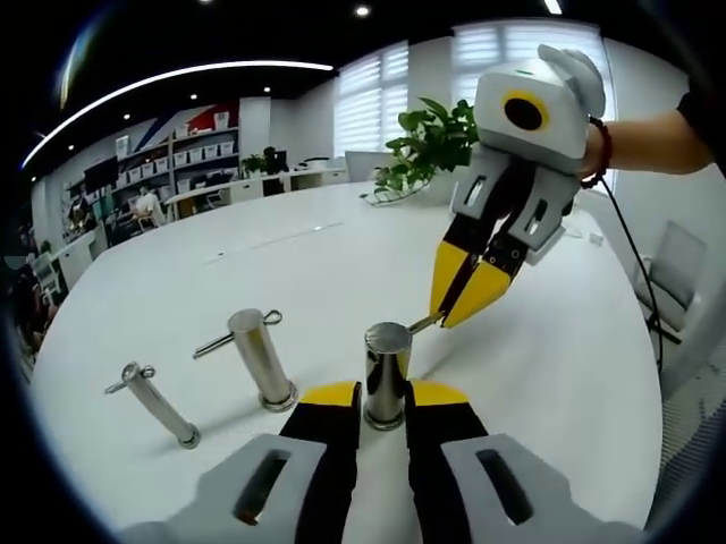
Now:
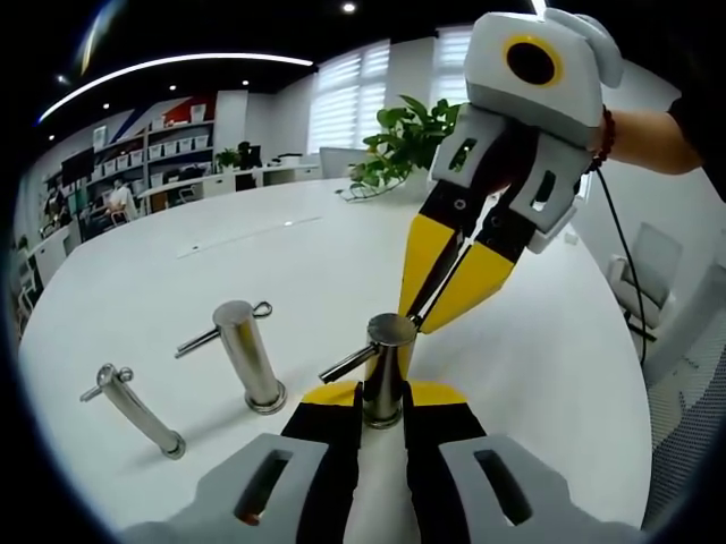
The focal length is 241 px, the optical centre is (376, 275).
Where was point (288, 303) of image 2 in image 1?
[307, 307]
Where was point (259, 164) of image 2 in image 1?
[285, 169]
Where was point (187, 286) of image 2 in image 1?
[212, 290]
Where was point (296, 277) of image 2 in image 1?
[317, 282]
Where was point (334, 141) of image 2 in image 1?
[359, 144]
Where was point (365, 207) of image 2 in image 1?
[390, 211]
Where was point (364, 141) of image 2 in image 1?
[387, 144]
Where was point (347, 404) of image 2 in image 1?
[346, 404]
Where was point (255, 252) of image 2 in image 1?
[279, 257]
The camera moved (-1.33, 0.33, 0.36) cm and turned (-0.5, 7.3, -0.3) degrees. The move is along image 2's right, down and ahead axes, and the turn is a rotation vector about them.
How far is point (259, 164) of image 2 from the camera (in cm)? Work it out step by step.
Match in image 1: (285, 169)
Lens distortion: too large to triangulate
Depth: about 313.0 cm
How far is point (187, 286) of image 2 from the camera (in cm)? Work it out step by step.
Match in image 1: (212, 290)
Lens distortion: too large to triangulate
Depth: about 21.1 cm
